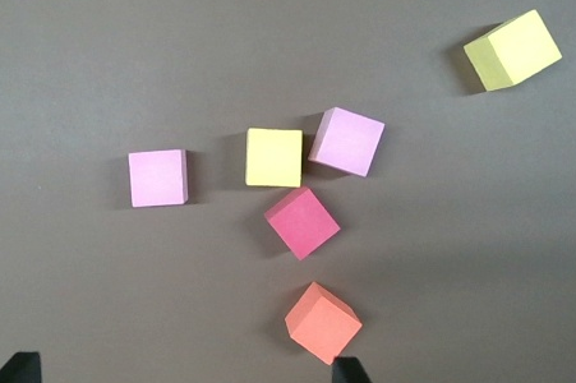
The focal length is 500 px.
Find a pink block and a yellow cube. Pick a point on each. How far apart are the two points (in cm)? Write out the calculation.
Pink block: at (300, 221), depth ~ 56.2 cm
Yellow cube: at (519, 49), depth ~ 53.7 cm
Offset across the image ~ 30.2 cm
Depth offset = 56.2 - 53.7 = 2.5 cm
Total distance = sqrt(offset across the image**2 + depth offset**2) = sqrt(30.2**2 + 2.5**2) = 30.3 cm
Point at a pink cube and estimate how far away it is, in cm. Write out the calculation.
Location: (156, 171)
Edges: (131, 179), (186, 177)
Span in pixels = sqrt((186 - 131)**2 + (179 - 177)**2) = 55 px
Physical span ~ 6.2 cm
Distance = focal length * physical span / span in pixels = 500 * 6.2 / 55 = 56.4 cm
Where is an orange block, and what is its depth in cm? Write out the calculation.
Location: (321, 323)
Edges: (295, 303), (347, 342)
Span in pixels = sqrt((347 - 295)**2 + (342 - 303)**2) = 65 px
Physical span ~ 7.7 cm
Distance = focal length * physical span / span in pixels = 500 * 7.7 / 65 = 59.2 cm
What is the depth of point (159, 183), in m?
0.56
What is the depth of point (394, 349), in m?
0.64
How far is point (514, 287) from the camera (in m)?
0.62
